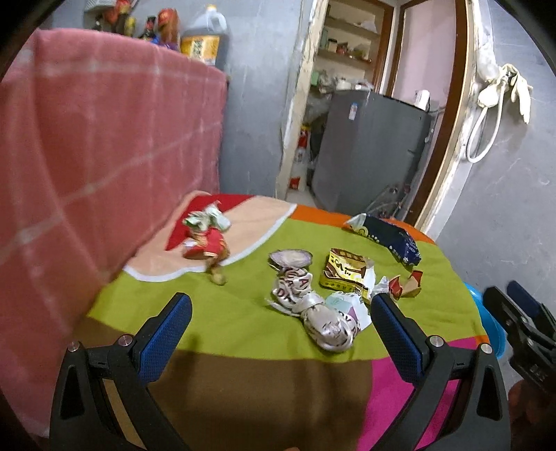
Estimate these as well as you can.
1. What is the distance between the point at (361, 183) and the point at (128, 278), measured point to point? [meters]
1.170 m
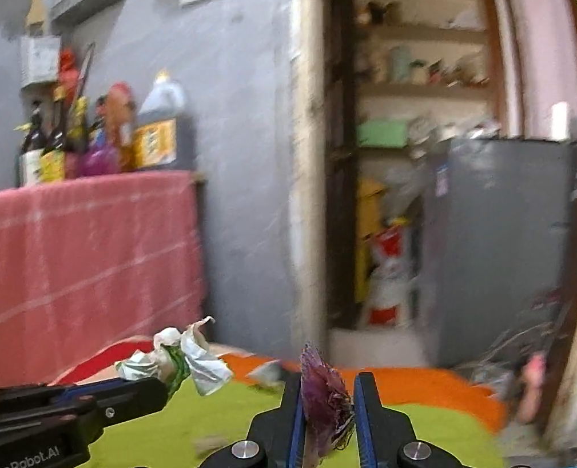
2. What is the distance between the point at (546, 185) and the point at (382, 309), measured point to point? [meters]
0.955 m
